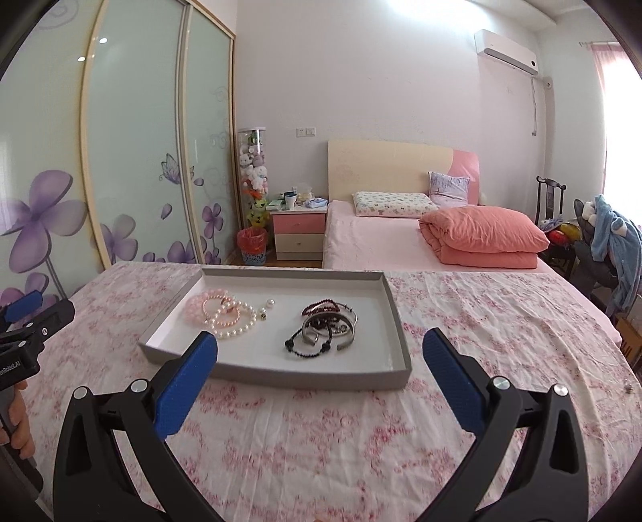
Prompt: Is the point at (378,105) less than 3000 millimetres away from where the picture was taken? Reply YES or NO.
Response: YES

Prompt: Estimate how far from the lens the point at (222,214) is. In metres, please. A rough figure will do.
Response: 2.00 metres

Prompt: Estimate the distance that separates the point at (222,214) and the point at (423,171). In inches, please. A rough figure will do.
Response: 72 inches

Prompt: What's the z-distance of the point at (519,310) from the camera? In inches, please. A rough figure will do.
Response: 13 inches

